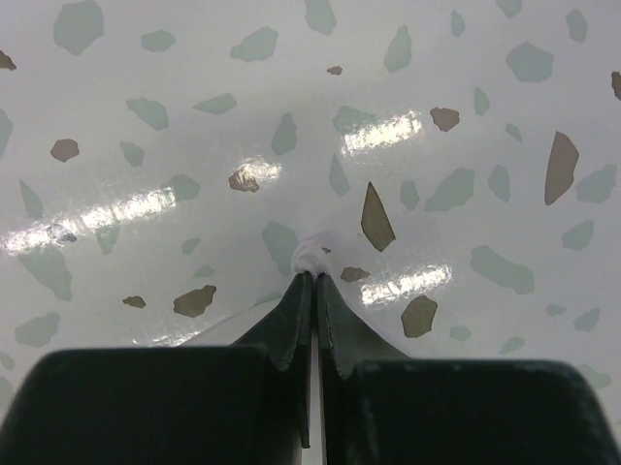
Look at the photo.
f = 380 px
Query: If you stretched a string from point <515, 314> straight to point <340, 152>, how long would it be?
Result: 10.0 cm
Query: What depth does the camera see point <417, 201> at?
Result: 14.8 cm
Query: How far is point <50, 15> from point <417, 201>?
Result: 14.5 cm
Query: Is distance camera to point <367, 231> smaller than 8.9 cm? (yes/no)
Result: no
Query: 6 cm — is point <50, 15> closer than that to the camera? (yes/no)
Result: no
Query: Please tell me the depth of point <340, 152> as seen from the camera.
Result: 14.3 cm
